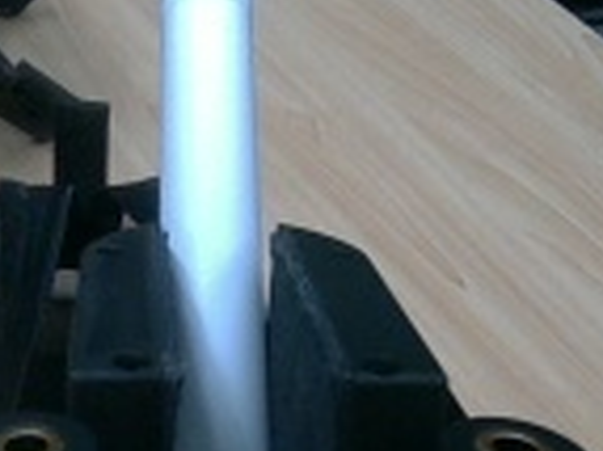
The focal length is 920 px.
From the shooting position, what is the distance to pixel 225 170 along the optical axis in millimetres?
122

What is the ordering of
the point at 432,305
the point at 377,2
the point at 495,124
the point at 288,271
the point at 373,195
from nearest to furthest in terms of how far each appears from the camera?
1. the point at 288,271
2. the point at 432,305
3. the point at 373,195
4. the point at 495,124
5. the point at 377,2

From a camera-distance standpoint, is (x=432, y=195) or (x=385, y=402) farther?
(x=432, y=195)

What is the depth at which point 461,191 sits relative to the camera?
1.377ft

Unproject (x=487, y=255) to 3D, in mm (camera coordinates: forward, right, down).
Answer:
(397, 74, 13)

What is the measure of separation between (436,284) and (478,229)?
0.040 meters

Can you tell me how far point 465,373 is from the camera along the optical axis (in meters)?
0.354

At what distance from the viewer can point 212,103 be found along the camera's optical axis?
0.424ft

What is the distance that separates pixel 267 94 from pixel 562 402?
0.604ft

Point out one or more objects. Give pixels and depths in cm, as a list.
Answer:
- pouch (14, 284): 25.0 cm
- pen (204, 31): 13.8 cm

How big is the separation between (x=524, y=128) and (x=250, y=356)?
0.374 m

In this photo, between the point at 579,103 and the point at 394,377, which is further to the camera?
the point at 579,103

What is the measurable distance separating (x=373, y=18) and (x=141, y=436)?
1.436 feet

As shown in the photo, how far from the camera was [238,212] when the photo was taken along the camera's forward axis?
0.390 feet

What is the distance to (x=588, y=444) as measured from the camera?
0.346 m

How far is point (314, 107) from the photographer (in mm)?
434

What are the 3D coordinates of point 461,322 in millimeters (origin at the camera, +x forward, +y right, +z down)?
(370, 59, 38)

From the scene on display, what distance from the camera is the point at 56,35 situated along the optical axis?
42.8cm
